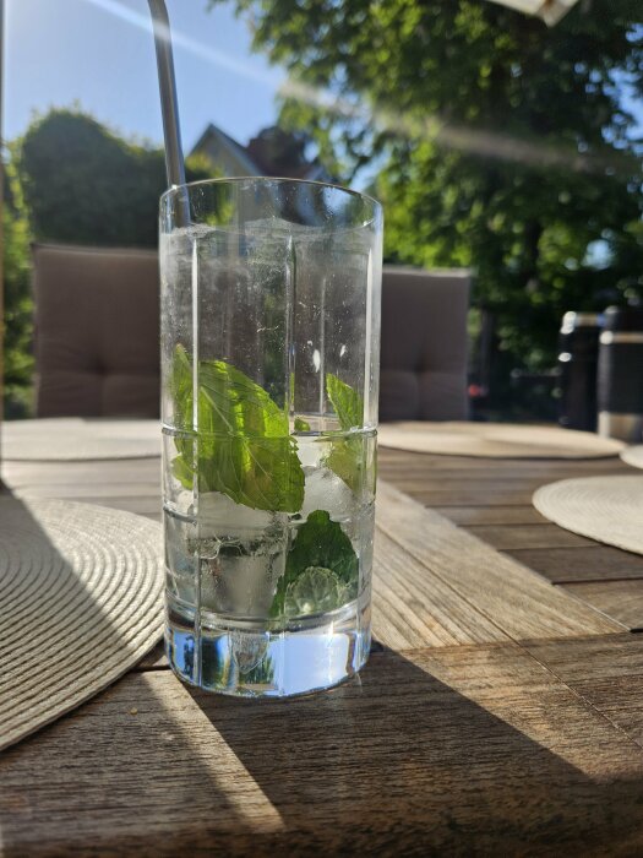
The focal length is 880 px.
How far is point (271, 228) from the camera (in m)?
0.295
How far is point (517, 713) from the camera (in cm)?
28.1
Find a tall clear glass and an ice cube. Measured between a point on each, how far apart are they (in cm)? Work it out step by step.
Tall clear glass: pixel (267, 432), depth: about 29.4 cm
Ice cube: pixel (327, 494), depth: about 30.2 cm
Gap across the image: about 2.9 cm
Depth gap = 30.2 - 29.4 = 0.8 cm
Total distance = sqrt(gap across the image^2 + depth gap^2) = sqrt(2.9^2 + 0.8^2) = 3.0 cm
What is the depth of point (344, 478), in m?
0.310
